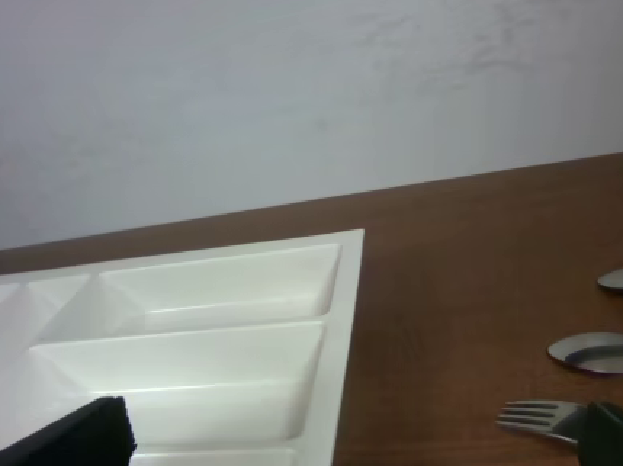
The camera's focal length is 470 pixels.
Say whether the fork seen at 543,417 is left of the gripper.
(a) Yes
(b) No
(b)
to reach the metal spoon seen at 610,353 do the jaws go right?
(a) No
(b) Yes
(b)
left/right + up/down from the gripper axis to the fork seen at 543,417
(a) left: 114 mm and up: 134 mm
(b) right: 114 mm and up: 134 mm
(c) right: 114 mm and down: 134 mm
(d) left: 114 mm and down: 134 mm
(c)
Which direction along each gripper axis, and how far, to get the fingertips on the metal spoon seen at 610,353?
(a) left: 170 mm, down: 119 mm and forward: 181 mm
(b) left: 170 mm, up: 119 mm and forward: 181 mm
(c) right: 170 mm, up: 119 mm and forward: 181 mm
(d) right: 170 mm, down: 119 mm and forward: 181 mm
(d)
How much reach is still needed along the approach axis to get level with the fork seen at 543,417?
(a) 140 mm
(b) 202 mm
(a)
